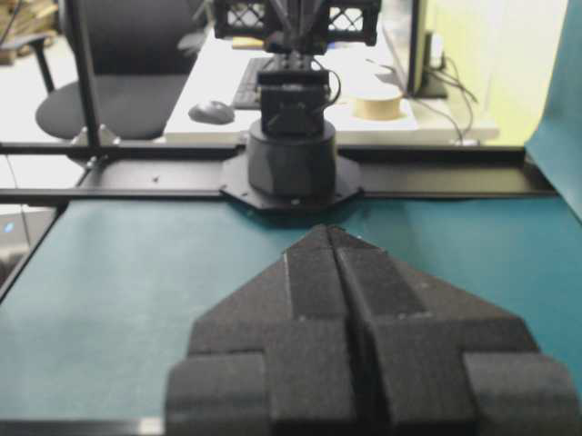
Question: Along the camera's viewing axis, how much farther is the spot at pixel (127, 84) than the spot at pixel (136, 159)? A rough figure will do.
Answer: 103 cm.

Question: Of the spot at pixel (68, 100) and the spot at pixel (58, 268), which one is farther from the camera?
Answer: The spot at pixel (68, 100).

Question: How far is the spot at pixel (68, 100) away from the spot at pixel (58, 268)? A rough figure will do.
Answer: 137 cm.

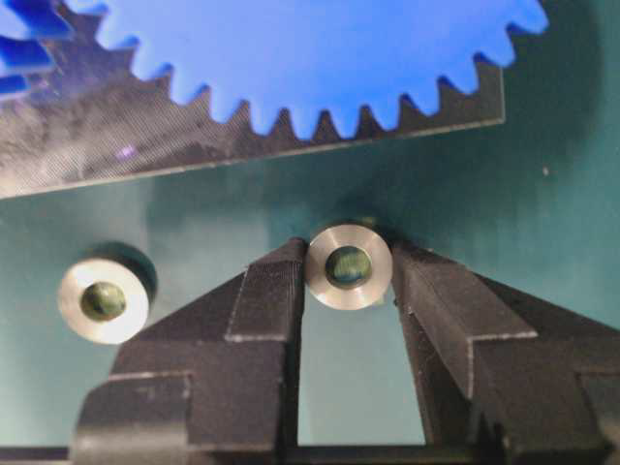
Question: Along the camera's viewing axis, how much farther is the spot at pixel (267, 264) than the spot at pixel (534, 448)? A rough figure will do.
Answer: 7 cm.

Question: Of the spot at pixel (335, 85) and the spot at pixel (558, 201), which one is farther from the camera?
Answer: The spot at pixel (558, 201).

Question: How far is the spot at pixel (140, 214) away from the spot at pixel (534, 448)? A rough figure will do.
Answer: 12 cm.

